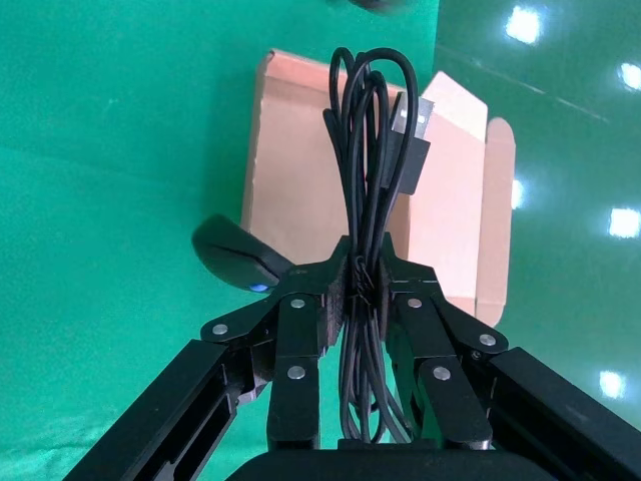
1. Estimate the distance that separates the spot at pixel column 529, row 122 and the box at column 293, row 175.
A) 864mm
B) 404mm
B
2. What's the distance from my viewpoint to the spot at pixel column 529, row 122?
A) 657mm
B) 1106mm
A
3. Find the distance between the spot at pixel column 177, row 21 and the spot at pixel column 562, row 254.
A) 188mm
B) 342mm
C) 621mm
C
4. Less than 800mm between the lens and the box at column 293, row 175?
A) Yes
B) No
A
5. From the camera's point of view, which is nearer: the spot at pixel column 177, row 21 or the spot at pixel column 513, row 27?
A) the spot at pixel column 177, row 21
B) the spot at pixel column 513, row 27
A
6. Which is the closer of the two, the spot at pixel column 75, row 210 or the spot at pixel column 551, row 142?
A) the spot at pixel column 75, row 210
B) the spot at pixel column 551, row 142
A
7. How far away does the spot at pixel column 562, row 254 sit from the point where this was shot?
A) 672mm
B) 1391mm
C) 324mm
A
